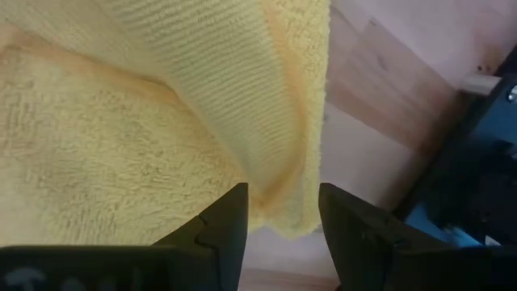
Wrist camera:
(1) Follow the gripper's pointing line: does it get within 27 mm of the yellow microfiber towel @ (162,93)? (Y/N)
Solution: N.
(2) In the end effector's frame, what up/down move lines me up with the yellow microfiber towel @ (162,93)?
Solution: Up: 40 mm.
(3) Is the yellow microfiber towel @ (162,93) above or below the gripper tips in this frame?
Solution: Above.
